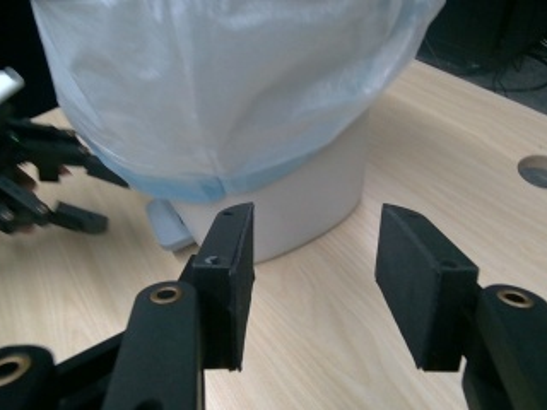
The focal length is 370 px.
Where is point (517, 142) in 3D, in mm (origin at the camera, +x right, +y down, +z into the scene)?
(267, -68, 400)

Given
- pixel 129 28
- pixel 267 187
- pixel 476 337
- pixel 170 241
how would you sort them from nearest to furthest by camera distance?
pixel 476 337
pixel 129 28
pixel 267 187
pixel 170 241

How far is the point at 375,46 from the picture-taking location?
0.219m

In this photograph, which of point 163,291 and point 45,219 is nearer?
point 163,291

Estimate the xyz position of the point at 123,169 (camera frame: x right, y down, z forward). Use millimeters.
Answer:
(-99, -23, 247)

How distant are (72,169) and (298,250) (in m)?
0.319

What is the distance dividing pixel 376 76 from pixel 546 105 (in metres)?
1.632

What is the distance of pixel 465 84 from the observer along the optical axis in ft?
1.581

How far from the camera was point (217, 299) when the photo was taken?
7.3 cm

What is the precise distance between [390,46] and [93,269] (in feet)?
1.079

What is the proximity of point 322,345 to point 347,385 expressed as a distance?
3.4 cm

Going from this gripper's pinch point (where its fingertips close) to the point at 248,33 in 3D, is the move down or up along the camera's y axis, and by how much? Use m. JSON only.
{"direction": "up", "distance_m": 0.086}

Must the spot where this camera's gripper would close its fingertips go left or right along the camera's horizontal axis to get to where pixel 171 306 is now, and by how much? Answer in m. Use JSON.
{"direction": "left", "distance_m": 0.029}

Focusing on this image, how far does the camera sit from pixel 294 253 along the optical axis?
346 millimetres

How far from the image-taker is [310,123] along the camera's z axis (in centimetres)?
22.5

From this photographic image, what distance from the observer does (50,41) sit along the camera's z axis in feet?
0.646

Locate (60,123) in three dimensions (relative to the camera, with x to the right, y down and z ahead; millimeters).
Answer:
(-313, -119, 549)

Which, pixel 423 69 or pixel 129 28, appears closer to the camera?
pixel 129 28

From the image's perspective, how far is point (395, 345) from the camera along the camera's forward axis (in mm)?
279

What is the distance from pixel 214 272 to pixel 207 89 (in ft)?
0.438

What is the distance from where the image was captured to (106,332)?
32.1cm

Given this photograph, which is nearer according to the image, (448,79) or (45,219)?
(45,219)

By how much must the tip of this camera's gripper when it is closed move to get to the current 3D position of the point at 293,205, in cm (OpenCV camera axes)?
(0.5, -0.6, 18.8)

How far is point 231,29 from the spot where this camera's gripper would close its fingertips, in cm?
10.7

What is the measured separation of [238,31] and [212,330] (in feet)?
0.464

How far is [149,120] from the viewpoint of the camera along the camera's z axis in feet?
0.651

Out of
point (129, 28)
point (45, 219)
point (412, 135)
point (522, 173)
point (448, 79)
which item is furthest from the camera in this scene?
point (448, 79)
